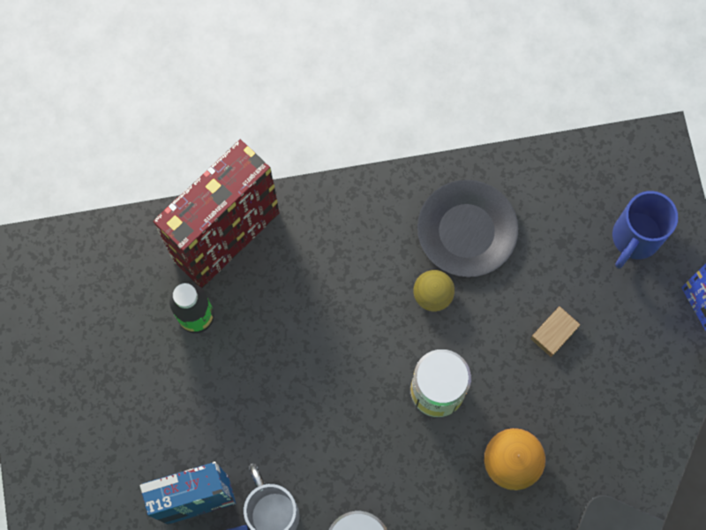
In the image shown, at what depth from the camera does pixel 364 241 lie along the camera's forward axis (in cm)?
187.2

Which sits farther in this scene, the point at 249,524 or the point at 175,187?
the point at 175,187

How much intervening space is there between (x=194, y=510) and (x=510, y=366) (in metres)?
0.474

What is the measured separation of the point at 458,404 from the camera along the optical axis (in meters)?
1.744

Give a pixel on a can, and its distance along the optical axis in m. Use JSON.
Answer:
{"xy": [440, 382], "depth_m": 1.710}

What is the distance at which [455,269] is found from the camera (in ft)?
6.052

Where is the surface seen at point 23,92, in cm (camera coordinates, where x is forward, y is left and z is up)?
(270.4, 67.4, 35.3)

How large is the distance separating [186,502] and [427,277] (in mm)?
453

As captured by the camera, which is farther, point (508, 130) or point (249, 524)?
point (508, 130)

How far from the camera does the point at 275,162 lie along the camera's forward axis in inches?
104.95

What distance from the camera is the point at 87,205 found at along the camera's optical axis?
2.643 m

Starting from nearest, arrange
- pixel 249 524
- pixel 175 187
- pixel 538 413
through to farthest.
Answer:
pixel 249 524 → pixel 538 413 → pixel 175 187

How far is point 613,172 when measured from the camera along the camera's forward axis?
1898 mm

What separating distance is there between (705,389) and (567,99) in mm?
1018

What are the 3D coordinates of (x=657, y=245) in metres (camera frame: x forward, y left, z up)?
(1.799, -0.414, 0.027)

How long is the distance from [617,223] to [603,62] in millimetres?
957

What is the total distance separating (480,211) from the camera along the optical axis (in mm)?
1879

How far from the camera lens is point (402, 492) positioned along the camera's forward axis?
1784 millimetres

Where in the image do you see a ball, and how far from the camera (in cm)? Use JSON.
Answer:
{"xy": [433, 291], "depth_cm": 179.6}
